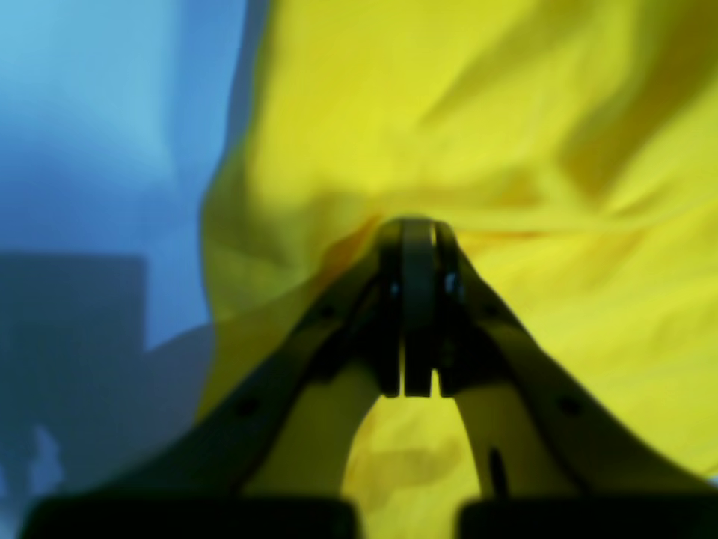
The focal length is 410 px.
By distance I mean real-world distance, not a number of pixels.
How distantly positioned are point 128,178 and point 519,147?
11.6 cm

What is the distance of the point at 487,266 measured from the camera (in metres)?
0.151

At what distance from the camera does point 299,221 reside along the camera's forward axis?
125 millimetres

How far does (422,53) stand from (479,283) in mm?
73

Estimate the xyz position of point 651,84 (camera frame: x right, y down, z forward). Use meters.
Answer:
(0.105, -0.066, 0.132)

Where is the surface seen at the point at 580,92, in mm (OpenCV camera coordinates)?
(76, -61, 130)

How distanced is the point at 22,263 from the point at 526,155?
148 millimetres

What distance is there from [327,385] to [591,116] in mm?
129

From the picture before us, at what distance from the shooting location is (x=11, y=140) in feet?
0.347

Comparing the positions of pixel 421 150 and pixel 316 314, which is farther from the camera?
pixel 421 150

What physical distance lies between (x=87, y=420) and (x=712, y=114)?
0.767 ft

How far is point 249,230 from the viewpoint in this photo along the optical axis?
12.3 centimetres

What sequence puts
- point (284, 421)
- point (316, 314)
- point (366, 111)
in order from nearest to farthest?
point (284, 421), point (316, 314), point (366, 111)

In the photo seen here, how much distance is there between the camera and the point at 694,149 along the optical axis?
0.141 m

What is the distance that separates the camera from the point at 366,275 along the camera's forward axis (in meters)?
0.100

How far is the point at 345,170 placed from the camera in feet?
0.416

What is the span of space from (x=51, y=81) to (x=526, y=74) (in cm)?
12.8

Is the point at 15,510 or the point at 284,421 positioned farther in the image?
the point at 15,510

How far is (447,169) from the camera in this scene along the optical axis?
0.133 m

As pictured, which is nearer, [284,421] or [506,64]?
[284,421]

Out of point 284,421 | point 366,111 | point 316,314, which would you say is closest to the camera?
point 284,421

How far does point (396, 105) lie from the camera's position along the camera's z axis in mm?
124

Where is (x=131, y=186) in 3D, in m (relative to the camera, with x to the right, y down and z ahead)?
(-0.058, -0.022, 0.115)
